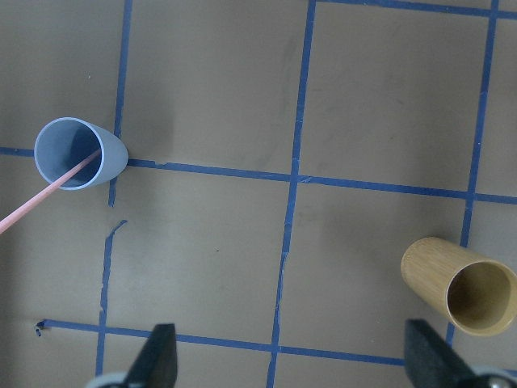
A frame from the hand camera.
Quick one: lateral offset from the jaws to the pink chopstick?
Left 241 millimetres
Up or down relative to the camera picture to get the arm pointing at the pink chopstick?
Up
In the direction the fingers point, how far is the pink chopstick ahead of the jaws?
225 millimetres
